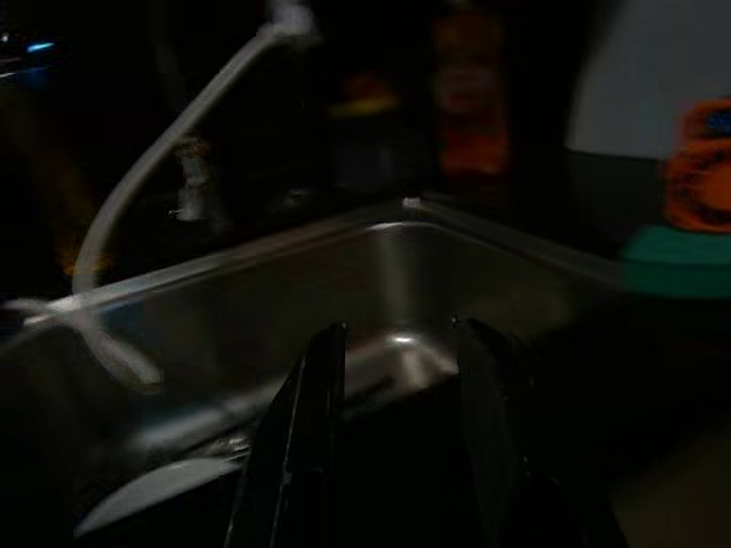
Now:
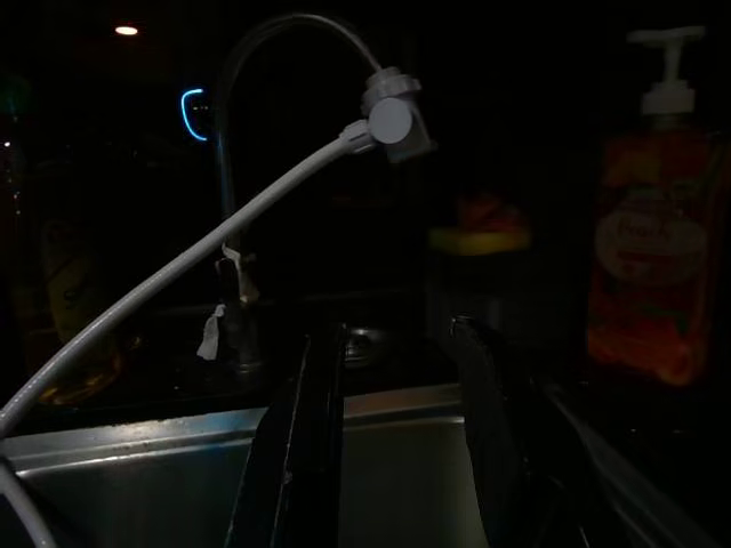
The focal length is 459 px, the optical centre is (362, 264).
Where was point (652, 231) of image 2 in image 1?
[464, 77]
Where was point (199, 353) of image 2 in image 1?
[184, 218]
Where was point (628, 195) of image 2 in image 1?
[448, 57]
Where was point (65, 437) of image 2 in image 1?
[108, 284]
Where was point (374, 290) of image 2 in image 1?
[297, 161]
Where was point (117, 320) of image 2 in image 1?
[143, 174]
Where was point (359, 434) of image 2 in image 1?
[308, 247]
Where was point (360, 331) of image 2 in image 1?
[294, 189]
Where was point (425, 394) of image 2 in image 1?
[346, 216]
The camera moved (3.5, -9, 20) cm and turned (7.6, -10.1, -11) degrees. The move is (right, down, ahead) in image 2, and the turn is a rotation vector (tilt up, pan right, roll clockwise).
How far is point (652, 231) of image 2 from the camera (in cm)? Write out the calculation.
Match in image 1: (464, 77)
Lens distortion: small
Corrected for the turn = (464, 77) rotated by (-7.6, 10.1, 11) degrees = (576, 166)
Parallax in x = 576 - 652 = -76 px
Pixels from centre = 576 - 362 = 214 px
Depth = (focal length * move right - pixels from centre * move ahead) / parallax = (459 * 3.5 - 214 * 20) / (-76) = (1606.5 - 4280) / (-76) = -2673.5 / (-76) = 35.2 cm
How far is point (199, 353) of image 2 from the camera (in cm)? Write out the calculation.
Match in image 1: (184, 218)
Lens distortion: small
Corrected for the turn = (184, 218) rotated by (-7.6, 10.1, 11) degrees = (278, 256)
Parallax in y = 256 - 353 = -97 px
Pixels from centre = 256 - 264 = -8 px
Depth = (focal length * move down - pixels from centre * move ahead) / parallax = (459 * (-9) - (-8) * 20) / (-97) = (-4131 - (-160)) / (-97) = -3971 / (-97) = 40.9 cm
